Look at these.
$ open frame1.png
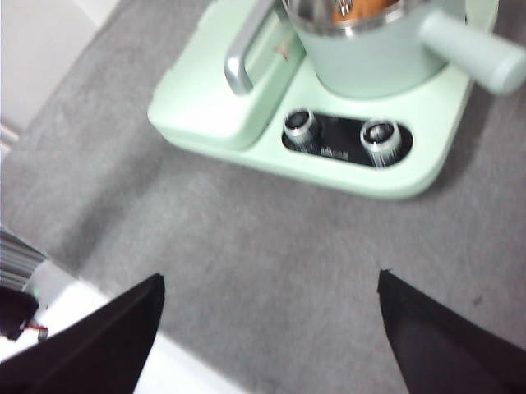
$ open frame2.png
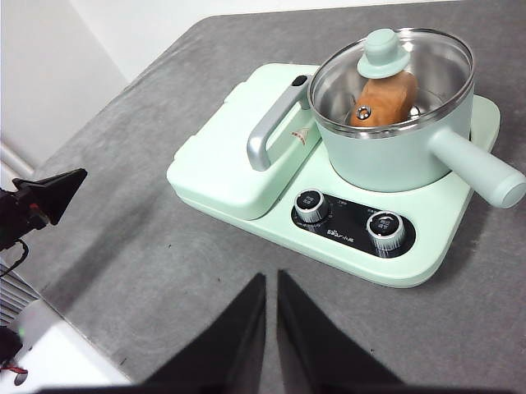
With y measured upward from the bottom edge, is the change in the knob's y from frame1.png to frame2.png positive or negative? Negative.
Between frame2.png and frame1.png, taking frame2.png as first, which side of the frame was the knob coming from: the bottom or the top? The bottom.
